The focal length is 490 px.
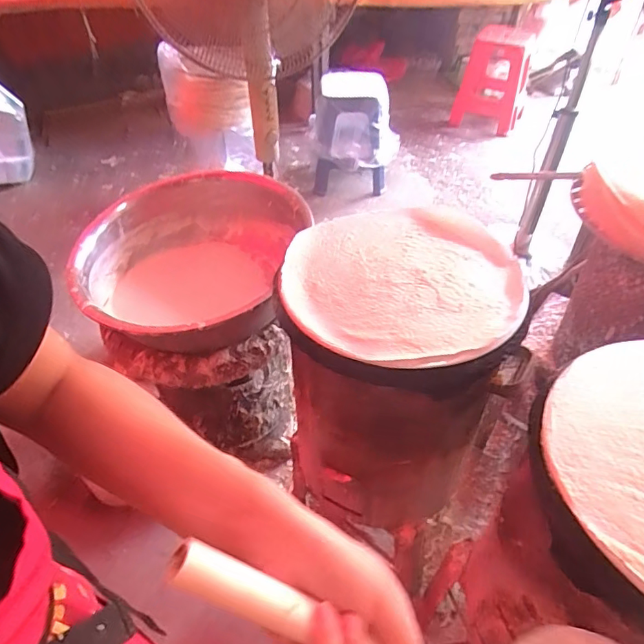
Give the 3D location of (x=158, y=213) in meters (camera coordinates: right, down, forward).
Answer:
(-0.417, -0.277, 1.248)

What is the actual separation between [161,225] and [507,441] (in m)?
1.145

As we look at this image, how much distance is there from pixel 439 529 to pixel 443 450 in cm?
58.5

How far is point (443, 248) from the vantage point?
0.821 metres

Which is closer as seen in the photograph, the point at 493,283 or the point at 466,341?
the point at 466,341

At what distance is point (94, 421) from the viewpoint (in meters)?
0.327

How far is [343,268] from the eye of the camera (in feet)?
2.550

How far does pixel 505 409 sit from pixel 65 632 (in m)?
1.127

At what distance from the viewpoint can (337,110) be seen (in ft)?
6.944

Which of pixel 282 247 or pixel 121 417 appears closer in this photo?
pixel 121 417

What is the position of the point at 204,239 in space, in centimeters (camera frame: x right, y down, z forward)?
(-29.8, -21.0, 124.8)

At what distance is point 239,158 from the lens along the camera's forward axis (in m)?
2.089

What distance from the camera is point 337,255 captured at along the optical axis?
80.9 cm

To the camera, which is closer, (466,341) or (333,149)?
(466,341)

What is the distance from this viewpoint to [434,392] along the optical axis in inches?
25.88

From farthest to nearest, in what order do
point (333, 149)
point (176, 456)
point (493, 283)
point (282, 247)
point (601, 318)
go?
point (333, 149) > point (282, 247) > point (601, 318) > point (493, 283) > point (176, 456)

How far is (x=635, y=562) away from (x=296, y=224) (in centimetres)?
89.5

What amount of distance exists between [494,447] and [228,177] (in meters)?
1.076

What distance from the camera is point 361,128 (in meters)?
2.163

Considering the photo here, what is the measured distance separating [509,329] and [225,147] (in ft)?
5.587

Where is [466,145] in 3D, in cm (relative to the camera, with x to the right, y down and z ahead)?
(79.2, -96.9, 268.9)

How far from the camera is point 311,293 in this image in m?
0.743

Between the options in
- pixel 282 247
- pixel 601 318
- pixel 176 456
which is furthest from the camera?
pixel 282 247
